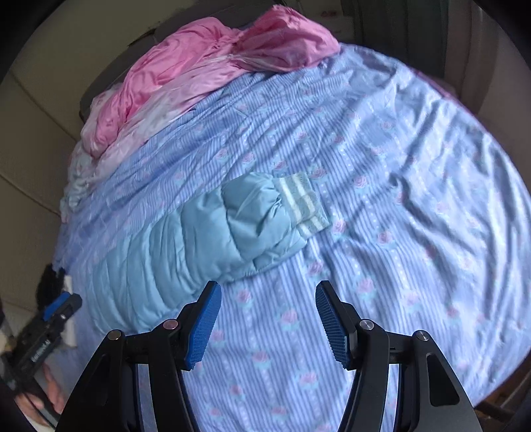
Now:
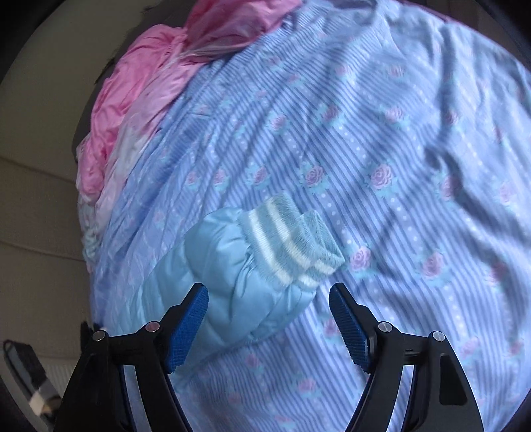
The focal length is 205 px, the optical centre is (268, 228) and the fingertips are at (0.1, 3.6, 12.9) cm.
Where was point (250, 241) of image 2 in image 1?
[280, 192]
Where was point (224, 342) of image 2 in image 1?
[242, 257]
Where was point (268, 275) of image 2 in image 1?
[290, 211]
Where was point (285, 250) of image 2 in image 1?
[302, 200]
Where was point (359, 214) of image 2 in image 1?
[343, 200]
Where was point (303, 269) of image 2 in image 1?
[309, 214]
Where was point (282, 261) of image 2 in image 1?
[299, 205]
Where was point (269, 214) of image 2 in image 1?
[293, 181]
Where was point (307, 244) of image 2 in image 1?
[313, 202]
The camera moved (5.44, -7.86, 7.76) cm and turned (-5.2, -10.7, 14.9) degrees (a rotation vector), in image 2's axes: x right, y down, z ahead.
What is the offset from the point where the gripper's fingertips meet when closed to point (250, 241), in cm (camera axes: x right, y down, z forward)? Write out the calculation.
In image 1: (280, 192)
Lens distortion: small
Without the rotation = (280, 192) rotated by (5.2, 10.7, -14.9) degrees = (307, 164)
Shift in y = 164 - 241 = -77 px
Pixels from centre = 164 - 228 = -64 px
Depth = (focal length * move down - pixels from centre * move ahead) / shift = (205 * (-7.86) - (-64) * 7.76) / (-77) = (-1611.3 - (-496.64)) / (-77) = -1114.66 / (-77) = 14.5 cm
Right of the camera = (x - centre x) * depth / focal length = (250 - 268) * 14.5 / 205 = -1.3 cm
Down from the camera = (y - centre y) * depth / focal length = (241 - 228) * 14.5 / 205 = 0.9 cm
Offset = (right, down, depth) - fingertips = (-1.3, 0.9, 14.5) - (0.1, 3.6, 12.9) = (-1.4, -2.7, 1.6) cm
Between the fingers? no
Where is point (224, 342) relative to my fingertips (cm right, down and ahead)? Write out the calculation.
In image 1: (242, 257)
Lens distortion: too large to triangulate
Depth by eye ≈ 14.8 cm
Right of the camera ≈ -3.7 cm
Down from the camera ≈ 9.4 cm
Offset = (right, down, depth) - fingertips = (-3.7, 9.4, 14.8) - (0.1, 3.6, 12.9) = (-3.8, 5.8, 1.9) cm
Between the fingers? no
